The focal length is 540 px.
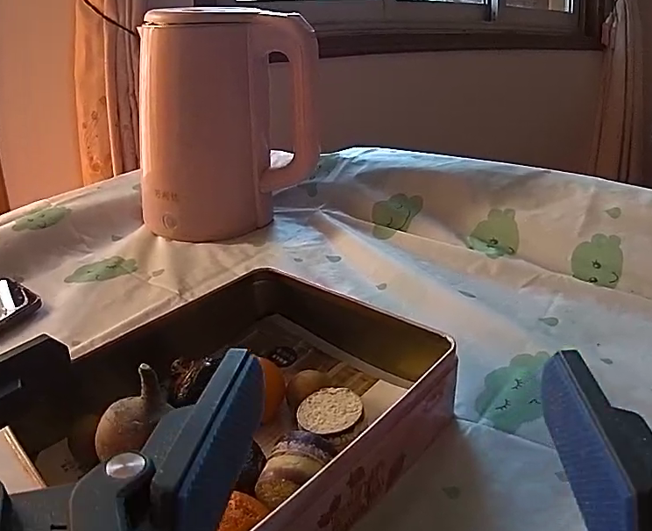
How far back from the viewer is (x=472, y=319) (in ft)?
1.175

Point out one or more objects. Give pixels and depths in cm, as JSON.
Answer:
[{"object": "tin", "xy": [359, 483], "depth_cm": 21.7}]

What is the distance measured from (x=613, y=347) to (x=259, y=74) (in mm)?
378

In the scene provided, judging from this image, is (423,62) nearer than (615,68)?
Yes

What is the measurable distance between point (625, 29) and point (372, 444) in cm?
234.8

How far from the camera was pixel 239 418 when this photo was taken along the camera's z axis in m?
0.110

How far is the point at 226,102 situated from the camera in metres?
0.466

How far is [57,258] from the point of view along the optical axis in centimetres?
47.6

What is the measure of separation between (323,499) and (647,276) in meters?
0.316

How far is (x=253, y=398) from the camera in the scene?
119 millimetres

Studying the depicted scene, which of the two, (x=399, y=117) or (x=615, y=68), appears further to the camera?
(x=615, y=68)

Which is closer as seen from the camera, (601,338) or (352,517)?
(352,517)

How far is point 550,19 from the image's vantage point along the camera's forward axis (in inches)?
74.42

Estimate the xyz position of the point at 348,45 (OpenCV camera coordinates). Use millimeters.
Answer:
(50, -591, 1367)

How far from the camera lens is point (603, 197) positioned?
41.9 cm

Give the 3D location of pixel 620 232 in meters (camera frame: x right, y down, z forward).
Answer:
(0.240, -0.024, 0.394)

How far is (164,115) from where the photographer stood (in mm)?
468

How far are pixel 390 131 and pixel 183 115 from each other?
1.164m
